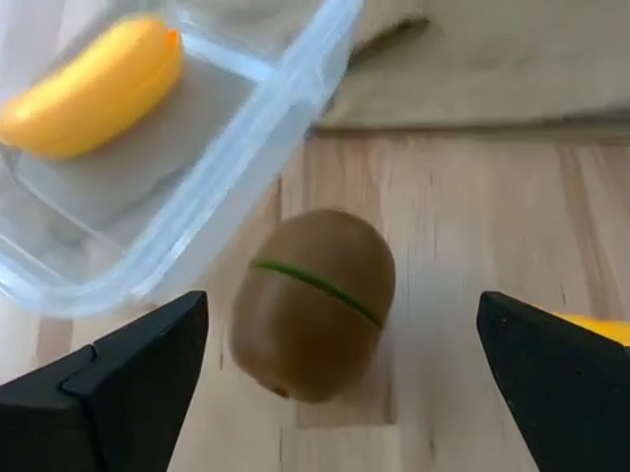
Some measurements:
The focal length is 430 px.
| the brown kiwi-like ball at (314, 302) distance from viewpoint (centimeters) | 13.0 |
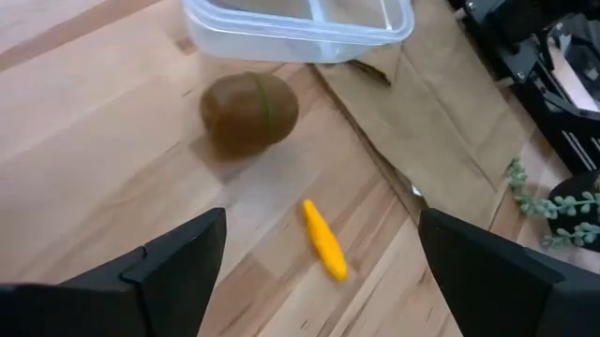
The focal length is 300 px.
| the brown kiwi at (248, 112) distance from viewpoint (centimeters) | 18.6 |
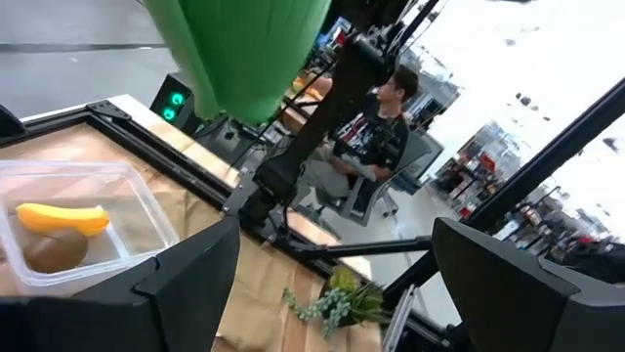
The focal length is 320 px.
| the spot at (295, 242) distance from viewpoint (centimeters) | 69.2 |
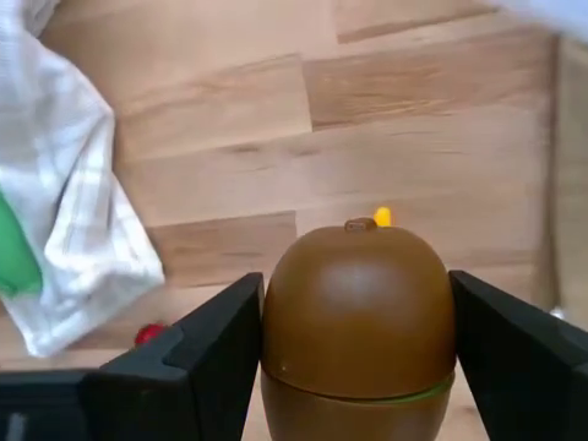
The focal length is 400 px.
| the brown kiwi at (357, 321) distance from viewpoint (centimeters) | 8.1 |
